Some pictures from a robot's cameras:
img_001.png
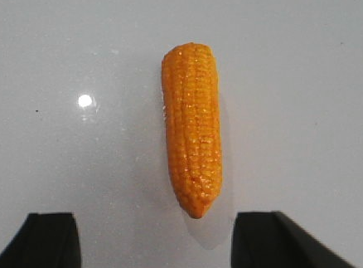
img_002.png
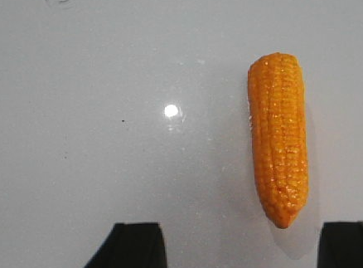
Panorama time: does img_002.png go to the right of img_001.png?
No.
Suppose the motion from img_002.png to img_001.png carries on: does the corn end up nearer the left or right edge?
Left.
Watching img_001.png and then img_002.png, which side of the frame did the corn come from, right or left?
Left.
